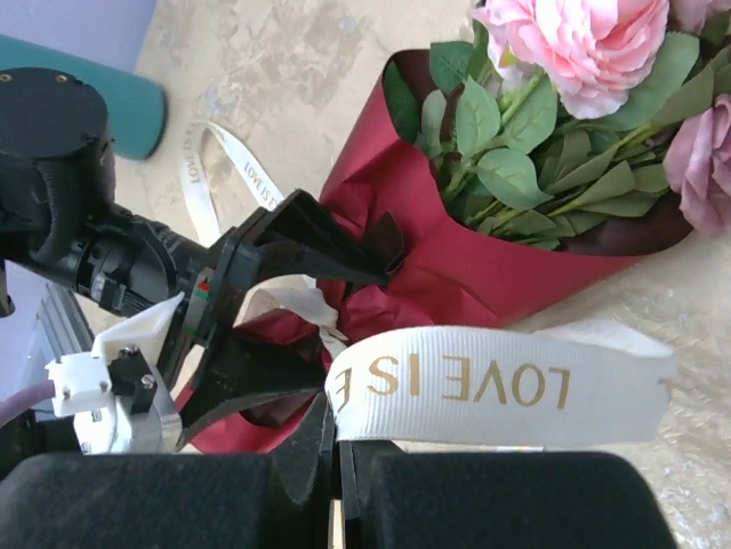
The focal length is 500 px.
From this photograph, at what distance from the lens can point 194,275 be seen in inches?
9.61

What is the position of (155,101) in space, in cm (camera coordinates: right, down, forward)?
(-24.5, -20.2, 56.7)

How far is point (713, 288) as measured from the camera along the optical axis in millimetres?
229

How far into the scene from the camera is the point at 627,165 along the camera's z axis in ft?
0.74

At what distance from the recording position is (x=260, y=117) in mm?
458

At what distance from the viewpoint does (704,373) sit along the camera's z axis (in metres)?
0.23

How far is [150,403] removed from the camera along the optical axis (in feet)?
0.64

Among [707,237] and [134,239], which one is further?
[134,239]

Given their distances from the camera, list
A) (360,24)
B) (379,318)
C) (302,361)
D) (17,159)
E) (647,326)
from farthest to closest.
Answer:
(360,24) > (302,361) > (379,318) > (647,326) > (17,159)

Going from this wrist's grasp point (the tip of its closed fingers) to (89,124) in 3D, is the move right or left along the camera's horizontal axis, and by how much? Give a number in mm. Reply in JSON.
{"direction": "left", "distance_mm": 114}

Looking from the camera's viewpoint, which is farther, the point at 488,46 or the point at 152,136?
the point at 152,136

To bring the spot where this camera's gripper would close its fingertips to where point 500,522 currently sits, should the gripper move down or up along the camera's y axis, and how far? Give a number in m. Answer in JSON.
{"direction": "up", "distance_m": 0.022}

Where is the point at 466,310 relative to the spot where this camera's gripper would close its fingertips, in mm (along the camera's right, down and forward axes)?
(61, -19, 118)

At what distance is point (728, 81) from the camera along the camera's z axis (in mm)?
212

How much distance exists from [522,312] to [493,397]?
15.5 cm

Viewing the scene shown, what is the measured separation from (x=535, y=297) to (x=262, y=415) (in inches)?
8.02

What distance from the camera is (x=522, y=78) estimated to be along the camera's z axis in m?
0.23

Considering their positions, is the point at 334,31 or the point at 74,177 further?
the point at 334,31

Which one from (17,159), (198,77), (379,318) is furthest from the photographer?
(198,77)

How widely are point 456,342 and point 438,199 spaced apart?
0.16m

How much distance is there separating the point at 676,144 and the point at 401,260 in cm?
14.2

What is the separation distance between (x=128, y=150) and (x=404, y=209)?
1.419 ft

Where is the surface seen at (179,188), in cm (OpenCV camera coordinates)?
(-20.7, -9.6, 54.4)

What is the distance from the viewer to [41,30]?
58.6 cm

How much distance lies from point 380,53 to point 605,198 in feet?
0.70

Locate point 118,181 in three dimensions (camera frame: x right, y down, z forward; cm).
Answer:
(-33.3, -12.5, 65.2)

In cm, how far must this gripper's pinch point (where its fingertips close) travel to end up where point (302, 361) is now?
19.8
